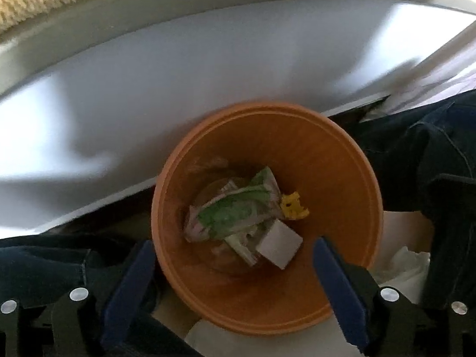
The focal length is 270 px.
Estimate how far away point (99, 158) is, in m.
0.239
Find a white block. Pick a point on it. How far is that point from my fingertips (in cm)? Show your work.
Where the fingertips would meet: at (235, 244), depth ≈ 13.1 cm
White block: at (279, 249), depth ≈ 40.2 cm
Forward = object depth - fingertip depth = 40.2 - 13.1 = 27.1 cm
Right of the fingertips ≈ 6.9 cm
Down from the fingertips ≈ 8.1 cm
Distance = √(forward² + right² + down²) = √(27.1² + 6.9² + 8.1²) = 29.1 cm
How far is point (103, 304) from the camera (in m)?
0.067
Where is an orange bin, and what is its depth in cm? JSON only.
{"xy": [341, 170], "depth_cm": 31.2}
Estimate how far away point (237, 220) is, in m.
0.403
